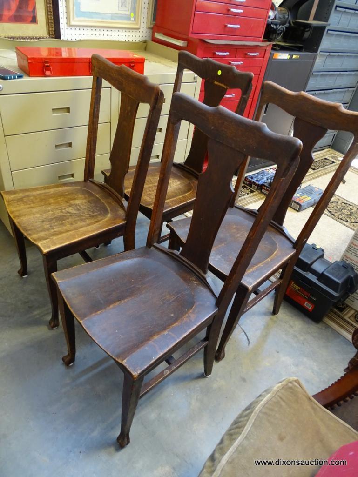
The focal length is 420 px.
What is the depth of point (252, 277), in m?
1.327
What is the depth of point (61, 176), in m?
1.771
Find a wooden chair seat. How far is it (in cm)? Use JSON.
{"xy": [137, 304], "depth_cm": 116.4}
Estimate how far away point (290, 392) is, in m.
1.047
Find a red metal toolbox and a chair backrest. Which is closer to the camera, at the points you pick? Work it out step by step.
Red metal toolbox: at (70, 60), depth ~ 154.0 cm
Chair backrest: at (220, 178), depth ~ 112.4 cm
Compare the depths: 112.4 < 154.0
Closer: chair backrest
